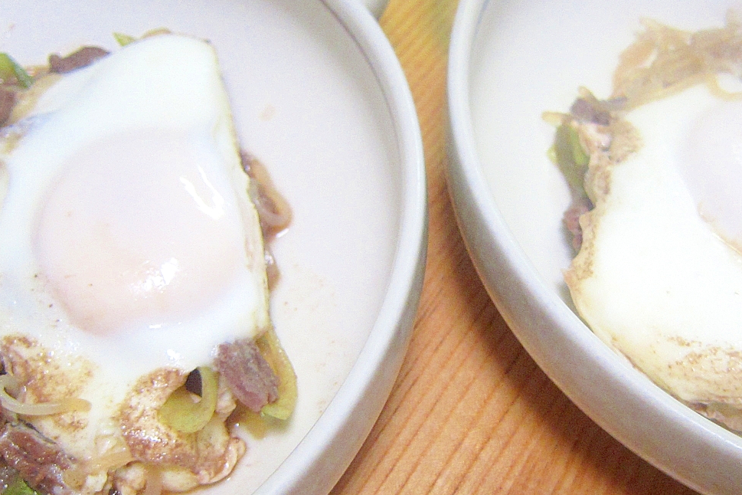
* **straight-line distance the spot at pixel <72, 475> to the egg yolk located at <138, 231>:** 5 centimetres
* **camera range to the egg yolk located at <138, 231>:** 20 centimetres
* **the spot at pixel <658, 145> distance from lens:** 22 centimetres
* **distance from the spot at pixel <658, 145> to the spot at pixel <28, 238>:** 13 centimetres
